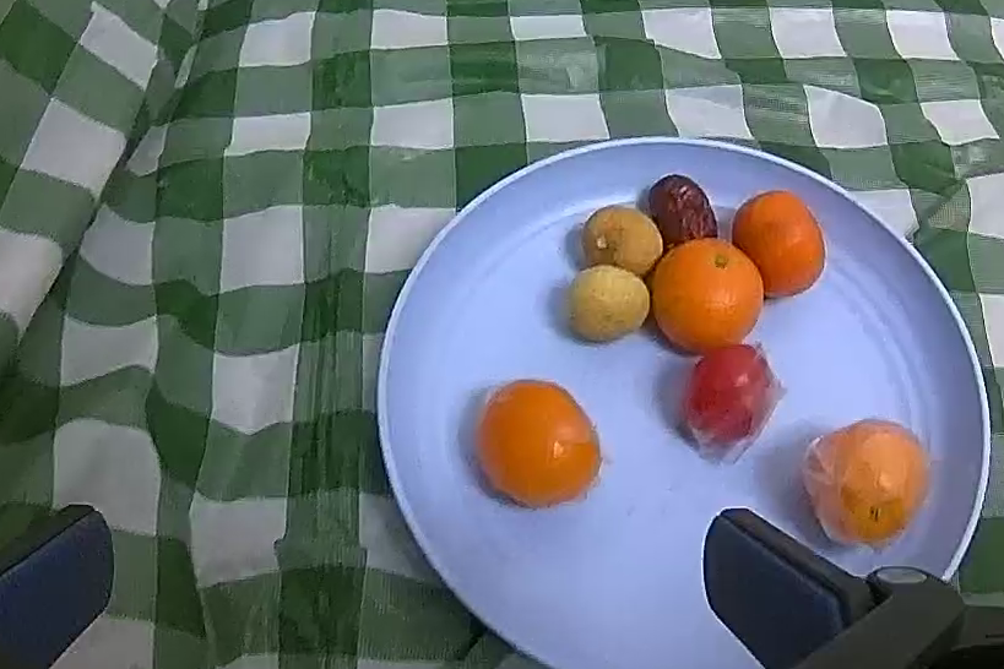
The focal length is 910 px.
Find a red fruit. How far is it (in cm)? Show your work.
Location: (731, 386)
Opposite edges: (682, 421), (772, 374)
Apparent span = sqrt((772 - 682)**2 + (421 - 374)**2) = 102 px
Real span ~ 3.1 cm
Distance = focal length * real span / apparent span = 910 * 3.1 / 102 = 27.7 cm
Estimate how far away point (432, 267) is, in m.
0.302
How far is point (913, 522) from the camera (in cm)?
24.7
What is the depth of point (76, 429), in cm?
24.2
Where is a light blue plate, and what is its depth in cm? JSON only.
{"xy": [595, 586], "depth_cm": 25.9}
